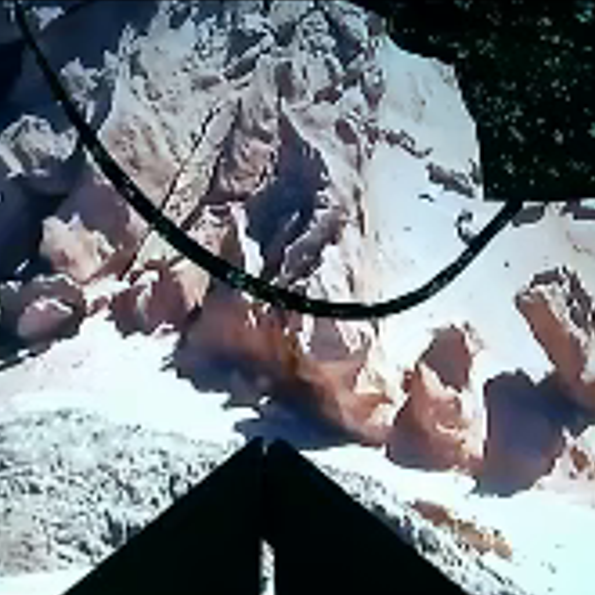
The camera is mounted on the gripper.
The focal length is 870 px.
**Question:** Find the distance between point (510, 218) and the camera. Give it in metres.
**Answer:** 0.441m.

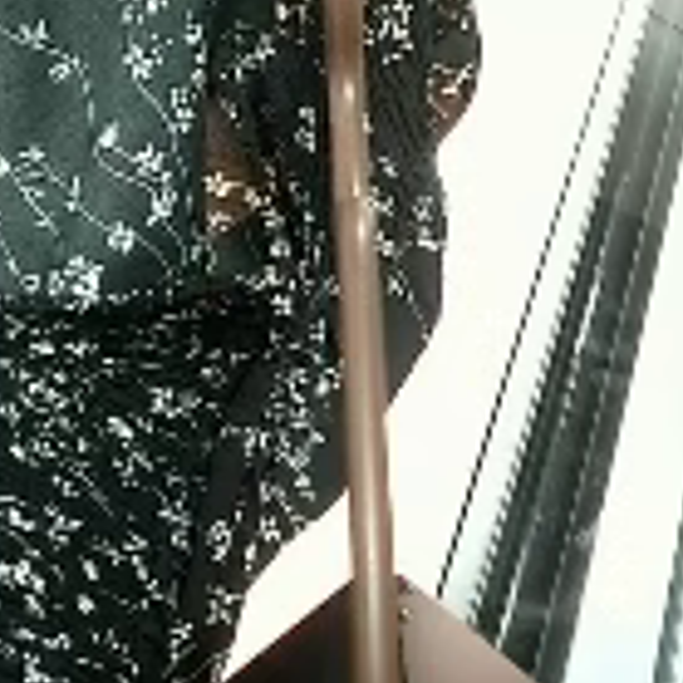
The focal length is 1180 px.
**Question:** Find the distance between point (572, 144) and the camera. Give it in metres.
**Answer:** 0.448m.

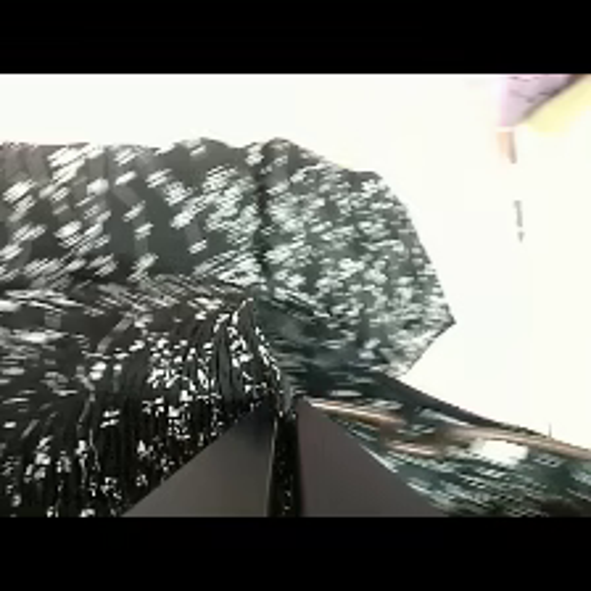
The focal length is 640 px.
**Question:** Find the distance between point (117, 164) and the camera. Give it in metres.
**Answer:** 0.304m.

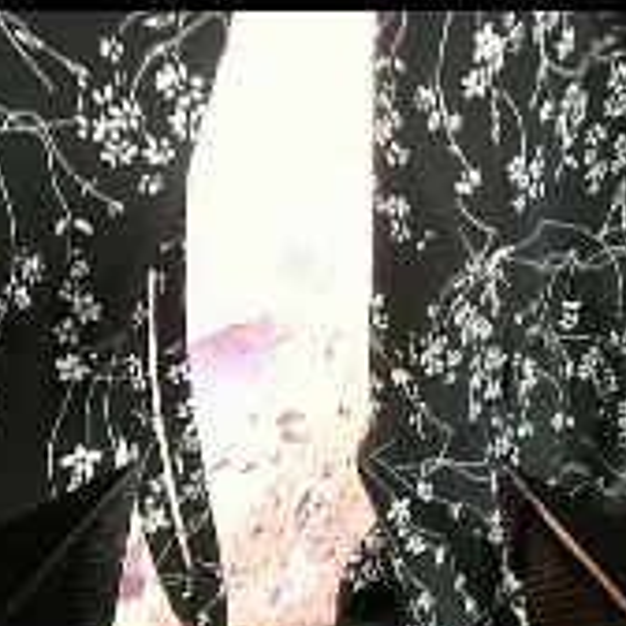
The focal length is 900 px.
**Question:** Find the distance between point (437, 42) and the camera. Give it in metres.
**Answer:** 0.252m.

